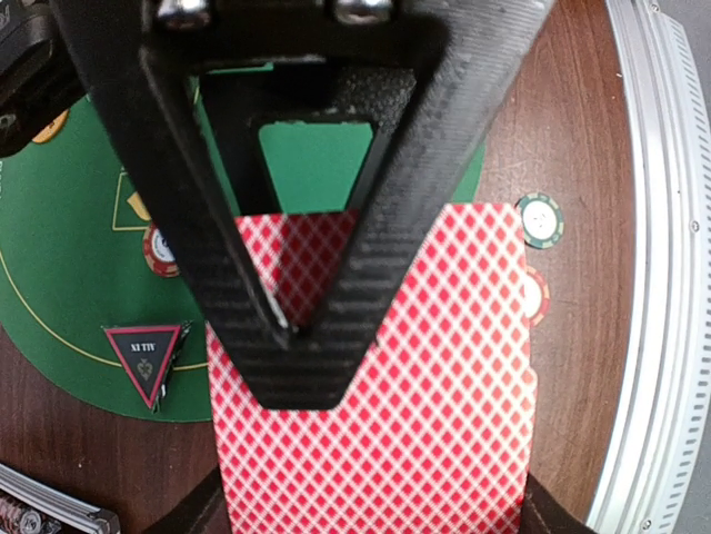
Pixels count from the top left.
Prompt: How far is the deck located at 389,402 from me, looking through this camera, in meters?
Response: The camera is 0.066 m from the deck located at 389,402.

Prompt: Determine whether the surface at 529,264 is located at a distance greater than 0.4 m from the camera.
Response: No

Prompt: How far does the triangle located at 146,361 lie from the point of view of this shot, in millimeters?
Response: Maybe 209 mm.

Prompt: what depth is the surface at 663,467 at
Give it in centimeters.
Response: The surface at 663,467 sits about 23.0 cm away.

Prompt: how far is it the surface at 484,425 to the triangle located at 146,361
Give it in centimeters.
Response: approx 22.0 cm

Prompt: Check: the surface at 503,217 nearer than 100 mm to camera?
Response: Yes

